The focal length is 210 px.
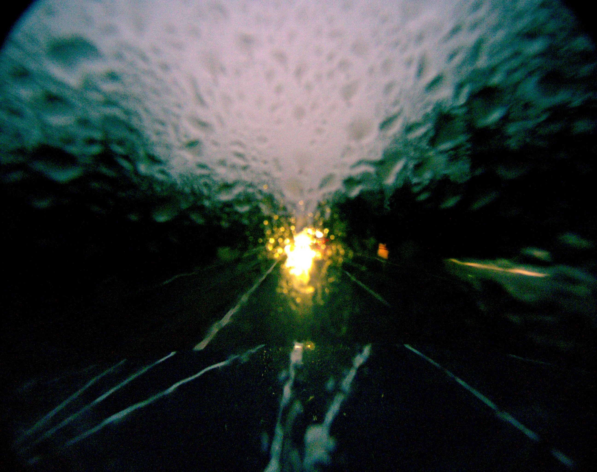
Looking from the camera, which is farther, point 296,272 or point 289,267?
point 289,267

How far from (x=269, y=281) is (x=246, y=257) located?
1203 centimetres

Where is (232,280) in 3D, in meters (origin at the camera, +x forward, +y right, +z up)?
(8.97, -2.87, -1.80)

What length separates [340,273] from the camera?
29.6 feet

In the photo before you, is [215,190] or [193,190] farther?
[193,190]

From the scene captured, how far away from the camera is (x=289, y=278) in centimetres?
835

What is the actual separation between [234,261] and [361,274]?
10536mm

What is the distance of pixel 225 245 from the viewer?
945 inches

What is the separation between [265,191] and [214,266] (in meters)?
55.2

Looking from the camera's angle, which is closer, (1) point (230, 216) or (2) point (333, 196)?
(1) point (230, 216)

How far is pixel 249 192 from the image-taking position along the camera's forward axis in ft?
223

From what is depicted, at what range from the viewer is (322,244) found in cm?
3563

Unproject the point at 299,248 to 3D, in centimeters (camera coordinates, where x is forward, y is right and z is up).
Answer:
(3216, -1, -160)

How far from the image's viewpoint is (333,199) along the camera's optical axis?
75319mm

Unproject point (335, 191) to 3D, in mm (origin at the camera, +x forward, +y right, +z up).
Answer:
(72494, 12333, 16244)

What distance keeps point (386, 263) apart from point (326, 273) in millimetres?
5295

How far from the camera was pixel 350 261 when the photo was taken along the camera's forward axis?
13100 millimetres

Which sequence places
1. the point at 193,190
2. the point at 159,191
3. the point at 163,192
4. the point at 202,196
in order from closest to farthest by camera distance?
1. the point at 159,191
2. the point at 163,192
3. the point at 202,196
4. the point at 193,190

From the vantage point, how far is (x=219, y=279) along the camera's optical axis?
910 cm

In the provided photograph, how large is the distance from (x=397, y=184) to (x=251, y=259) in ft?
128

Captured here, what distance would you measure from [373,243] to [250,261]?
24838mm

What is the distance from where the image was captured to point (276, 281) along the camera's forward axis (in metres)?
8.04

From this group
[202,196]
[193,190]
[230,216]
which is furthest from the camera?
[193,190]
